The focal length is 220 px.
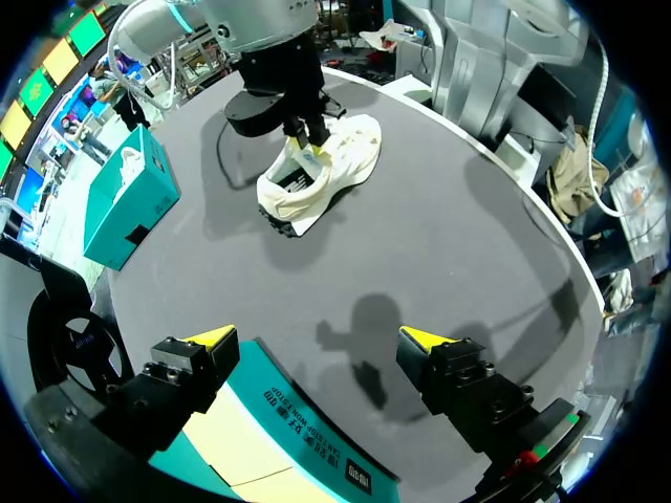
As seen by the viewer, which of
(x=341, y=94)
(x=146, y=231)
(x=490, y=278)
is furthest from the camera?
(x=341, y=94)

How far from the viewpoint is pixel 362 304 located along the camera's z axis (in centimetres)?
32.6

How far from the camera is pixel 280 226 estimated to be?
0.378 m

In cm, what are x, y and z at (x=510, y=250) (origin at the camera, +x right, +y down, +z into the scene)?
(34.4, 0.0, 31.6)

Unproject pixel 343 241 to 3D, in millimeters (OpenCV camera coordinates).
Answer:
(25, -15, 364)

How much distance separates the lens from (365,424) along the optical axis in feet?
0.851

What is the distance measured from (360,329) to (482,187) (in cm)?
37.5

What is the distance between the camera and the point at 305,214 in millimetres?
361

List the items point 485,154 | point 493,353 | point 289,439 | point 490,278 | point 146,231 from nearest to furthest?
point 289,439 < point 493,353 < point 490,278 < point 485,154 < point 146,231

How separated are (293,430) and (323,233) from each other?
300mm

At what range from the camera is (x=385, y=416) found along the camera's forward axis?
0.261 m

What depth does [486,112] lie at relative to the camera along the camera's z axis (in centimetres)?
52.2

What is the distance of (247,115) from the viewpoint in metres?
0.172

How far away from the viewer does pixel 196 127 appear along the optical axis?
0.571 metres

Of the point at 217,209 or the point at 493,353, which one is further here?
the point at 217,209

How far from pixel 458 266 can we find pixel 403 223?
121 mm

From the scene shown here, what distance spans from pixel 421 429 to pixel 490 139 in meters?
0.977

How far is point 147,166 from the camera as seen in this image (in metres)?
0.342

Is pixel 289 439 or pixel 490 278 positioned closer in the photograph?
pixel 289 439

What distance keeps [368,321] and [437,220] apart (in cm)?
21.0

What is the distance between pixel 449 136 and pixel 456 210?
0.214 m

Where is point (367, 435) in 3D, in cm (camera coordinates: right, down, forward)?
(6.1, 28.6, 25.2)
